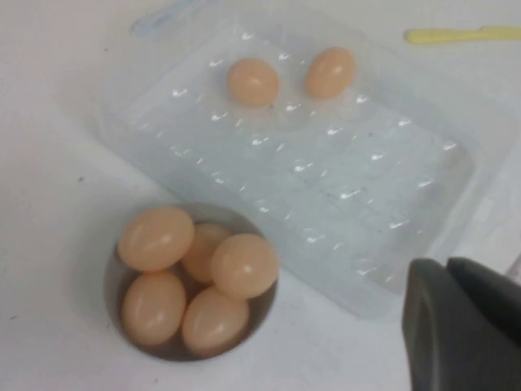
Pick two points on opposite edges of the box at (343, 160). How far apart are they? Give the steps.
True size ~ 38.9 cm
Edge pixels: (126, 36), (463, 229)
Apparent size = sqrt((463 - 126)**2 + (229 - 36)**2) = 388 px
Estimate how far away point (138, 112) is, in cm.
47.2
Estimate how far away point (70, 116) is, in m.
0.47
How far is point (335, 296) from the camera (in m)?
0.39
